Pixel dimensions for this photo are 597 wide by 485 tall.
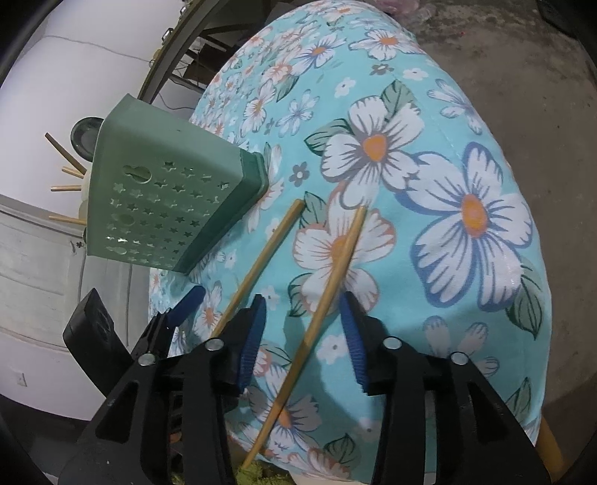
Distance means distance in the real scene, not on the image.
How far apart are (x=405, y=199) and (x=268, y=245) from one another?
9.2cm

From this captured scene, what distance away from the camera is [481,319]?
68 millimetres

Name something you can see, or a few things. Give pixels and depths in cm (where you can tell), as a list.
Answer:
- green star-perforated utensil holder (156, 209): 16.4 cm
- white cabinet (38, 280)

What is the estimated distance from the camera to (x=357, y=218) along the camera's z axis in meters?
0.114

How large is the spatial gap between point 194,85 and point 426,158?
164.7 cm

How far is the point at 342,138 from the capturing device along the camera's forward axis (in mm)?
130

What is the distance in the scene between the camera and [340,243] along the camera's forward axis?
0.120 metres

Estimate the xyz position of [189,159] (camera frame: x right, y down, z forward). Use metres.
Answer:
(-0.082, -0.060, 0.139)

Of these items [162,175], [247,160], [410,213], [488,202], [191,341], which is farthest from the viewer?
[191,341]

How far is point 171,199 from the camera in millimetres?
163

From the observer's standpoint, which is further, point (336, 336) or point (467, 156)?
point (336, 336)

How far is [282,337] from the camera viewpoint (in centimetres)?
13.3

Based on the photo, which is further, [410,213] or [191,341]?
[191,341]

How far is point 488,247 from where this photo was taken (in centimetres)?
7.1

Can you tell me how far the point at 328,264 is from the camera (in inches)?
4.80

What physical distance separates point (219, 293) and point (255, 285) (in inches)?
2.15

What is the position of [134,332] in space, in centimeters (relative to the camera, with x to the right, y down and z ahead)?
(-122.6, 62.0, 121.7)

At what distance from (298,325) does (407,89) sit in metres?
0.153
